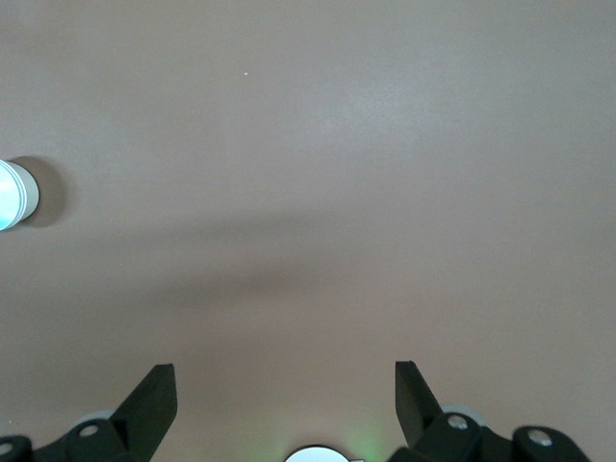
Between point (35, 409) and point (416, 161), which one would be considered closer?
point (416, 161)

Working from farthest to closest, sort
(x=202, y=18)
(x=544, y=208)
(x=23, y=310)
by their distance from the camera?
(x=23, y=310)
(x=544, y=208)
(x=202, y=18)

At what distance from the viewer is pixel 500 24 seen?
56.3 centimetres

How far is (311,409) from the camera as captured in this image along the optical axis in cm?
69.6

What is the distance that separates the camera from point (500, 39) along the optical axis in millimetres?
567

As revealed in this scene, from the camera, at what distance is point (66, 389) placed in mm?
701

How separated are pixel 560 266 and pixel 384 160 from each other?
35.5 cm

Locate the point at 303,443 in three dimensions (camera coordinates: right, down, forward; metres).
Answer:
(-0.013, 0.405, 0.710)

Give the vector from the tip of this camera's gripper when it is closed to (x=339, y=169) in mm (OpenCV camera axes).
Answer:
(58, -162, 447)

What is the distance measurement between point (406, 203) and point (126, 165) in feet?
1.547

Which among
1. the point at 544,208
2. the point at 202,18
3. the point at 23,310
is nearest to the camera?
the point at 202,18

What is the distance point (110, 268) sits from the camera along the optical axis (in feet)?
2.145

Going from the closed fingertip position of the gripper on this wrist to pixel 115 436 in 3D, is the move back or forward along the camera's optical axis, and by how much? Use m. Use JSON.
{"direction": "back", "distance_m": 0.061}

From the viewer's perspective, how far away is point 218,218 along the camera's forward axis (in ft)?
2.073

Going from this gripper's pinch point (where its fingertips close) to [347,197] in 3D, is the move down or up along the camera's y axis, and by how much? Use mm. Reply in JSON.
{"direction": "up", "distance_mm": 117}

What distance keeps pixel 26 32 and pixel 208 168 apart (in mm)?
349

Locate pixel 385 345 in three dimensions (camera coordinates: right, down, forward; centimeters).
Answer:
(13.5, 20.2, 66.7)

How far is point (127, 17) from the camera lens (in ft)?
1.891

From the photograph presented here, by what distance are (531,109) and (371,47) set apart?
0.273 meters

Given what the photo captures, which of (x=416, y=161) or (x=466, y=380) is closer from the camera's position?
(x=416, y=161)

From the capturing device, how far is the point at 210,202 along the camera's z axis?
2.058 ft

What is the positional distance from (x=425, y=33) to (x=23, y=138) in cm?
67.3

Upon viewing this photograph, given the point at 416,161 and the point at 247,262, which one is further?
the point at 247,262

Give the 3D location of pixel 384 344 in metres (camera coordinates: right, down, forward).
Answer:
(0.133, 0.200, 0.667)

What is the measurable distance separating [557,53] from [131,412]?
71.2 cm

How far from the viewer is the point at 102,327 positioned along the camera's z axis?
26.61 inches

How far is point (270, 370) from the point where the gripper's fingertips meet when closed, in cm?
55.7
